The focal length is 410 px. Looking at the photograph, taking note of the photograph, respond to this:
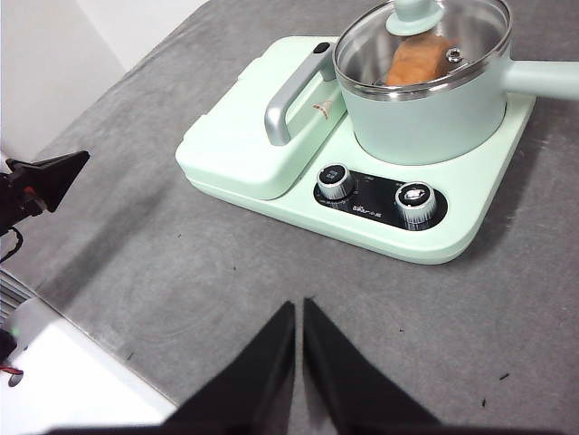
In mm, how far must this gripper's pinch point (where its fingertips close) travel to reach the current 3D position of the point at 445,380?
254

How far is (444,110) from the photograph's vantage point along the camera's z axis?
0.34 metres

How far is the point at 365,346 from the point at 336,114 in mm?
255

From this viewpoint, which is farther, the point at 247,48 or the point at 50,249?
the point at 247,48

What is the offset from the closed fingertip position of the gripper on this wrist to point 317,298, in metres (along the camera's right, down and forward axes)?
(0.020, 0.053, 0.285)

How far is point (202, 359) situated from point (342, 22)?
617mm

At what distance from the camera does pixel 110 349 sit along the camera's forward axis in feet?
1.50

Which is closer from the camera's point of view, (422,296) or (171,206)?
(422,296)

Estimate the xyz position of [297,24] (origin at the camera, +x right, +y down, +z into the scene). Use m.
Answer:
(0.001, -0.370, 0.792)

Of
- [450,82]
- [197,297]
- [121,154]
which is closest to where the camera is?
[450,82]

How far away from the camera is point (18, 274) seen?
0.60 meters

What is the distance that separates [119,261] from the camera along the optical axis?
1.776ft

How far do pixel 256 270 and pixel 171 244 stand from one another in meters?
0.14

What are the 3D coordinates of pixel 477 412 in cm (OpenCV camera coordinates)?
(13.4, 14.6, 30.5)

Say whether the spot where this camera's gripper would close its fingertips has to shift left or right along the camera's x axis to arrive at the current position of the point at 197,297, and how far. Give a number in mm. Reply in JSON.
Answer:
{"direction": "left", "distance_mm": 113}

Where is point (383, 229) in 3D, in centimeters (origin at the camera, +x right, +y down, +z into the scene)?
(7.8, 1.2, 36.7)

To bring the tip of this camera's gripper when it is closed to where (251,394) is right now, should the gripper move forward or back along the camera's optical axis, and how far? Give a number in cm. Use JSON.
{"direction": "back", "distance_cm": 4.9}

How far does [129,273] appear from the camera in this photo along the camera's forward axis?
522 millimetres

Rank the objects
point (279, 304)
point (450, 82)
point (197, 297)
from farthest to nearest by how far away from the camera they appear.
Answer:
point (197, 297), point (279, 304), point (450, 82)

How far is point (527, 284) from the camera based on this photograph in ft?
1.15

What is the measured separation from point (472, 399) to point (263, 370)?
11.40 inches

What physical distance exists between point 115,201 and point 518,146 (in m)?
0.55

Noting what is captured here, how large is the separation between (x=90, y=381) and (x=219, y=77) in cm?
55.1

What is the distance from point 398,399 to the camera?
72mm

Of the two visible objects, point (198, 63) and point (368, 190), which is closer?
point (368, 190)

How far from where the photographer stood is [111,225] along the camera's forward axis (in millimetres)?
595

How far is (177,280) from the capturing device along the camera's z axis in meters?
0.49
